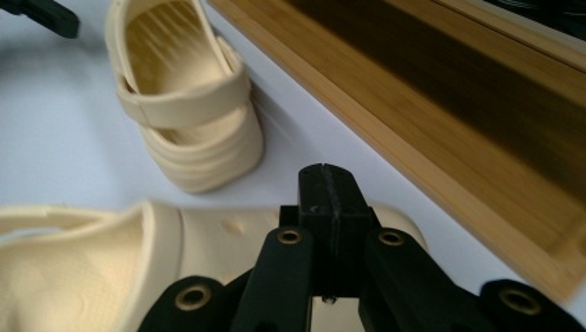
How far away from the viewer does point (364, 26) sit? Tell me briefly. Looks like 336 mm.
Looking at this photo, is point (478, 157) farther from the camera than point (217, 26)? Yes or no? No.
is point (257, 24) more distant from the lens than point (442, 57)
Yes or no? Yes.
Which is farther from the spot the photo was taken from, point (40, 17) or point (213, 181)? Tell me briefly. It would be point (40, 17).
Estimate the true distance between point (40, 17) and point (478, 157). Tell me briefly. Close to 414 mm.
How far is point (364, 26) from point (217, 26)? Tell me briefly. It's about 174 mm.
